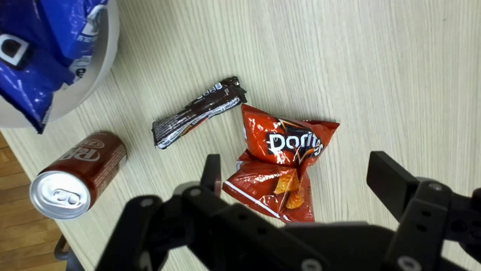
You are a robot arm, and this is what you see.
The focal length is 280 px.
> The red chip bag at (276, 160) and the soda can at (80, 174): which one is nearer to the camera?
the soda can
